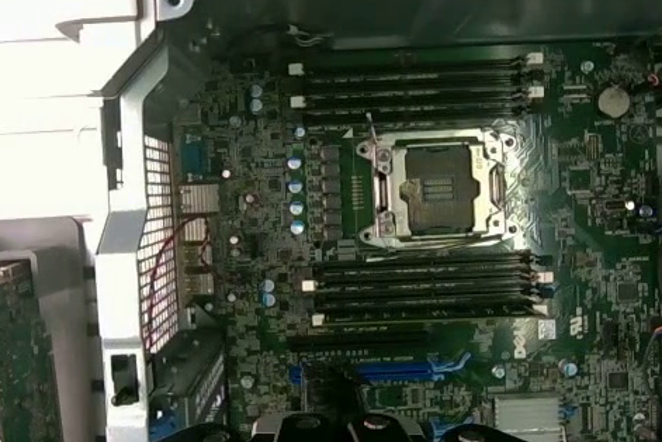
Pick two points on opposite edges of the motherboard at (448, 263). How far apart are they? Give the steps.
Physical span ≈ 30.3 cm
Endpoints: (186, 270), (654, 258)
Span in pixels = √((654 - 186)² + (270 - 258)²) = 468 px
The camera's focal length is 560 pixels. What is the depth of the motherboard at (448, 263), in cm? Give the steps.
Depth = focal length · physical span / span in pixels = 560 · 30.3 / 468 = 36.3 cm
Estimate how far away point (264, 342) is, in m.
0.36
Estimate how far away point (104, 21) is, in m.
0.21
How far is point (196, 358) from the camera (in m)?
0.31
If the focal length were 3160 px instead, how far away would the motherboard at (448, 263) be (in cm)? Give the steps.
Depth = focal length · physical span / span in pixels = 3160 · 30.3 / 468 = 204.6 cm
